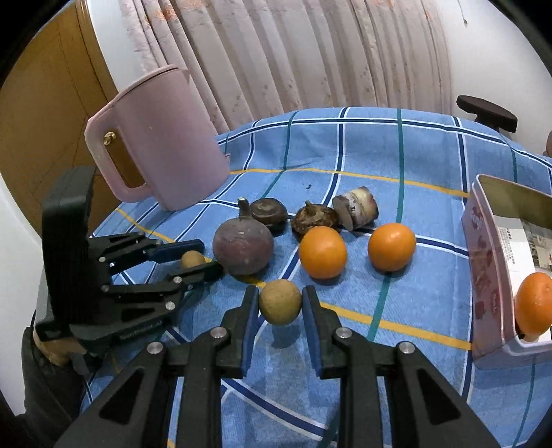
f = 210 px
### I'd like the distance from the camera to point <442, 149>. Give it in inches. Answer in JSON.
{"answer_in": 6.6}

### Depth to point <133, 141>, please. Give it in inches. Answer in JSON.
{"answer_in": 8.9}

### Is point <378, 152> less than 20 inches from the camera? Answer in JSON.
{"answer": true}

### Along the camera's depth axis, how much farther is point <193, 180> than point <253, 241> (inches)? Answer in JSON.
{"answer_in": 5.1}

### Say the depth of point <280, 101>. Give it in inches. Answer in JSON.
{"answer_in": 32.3}

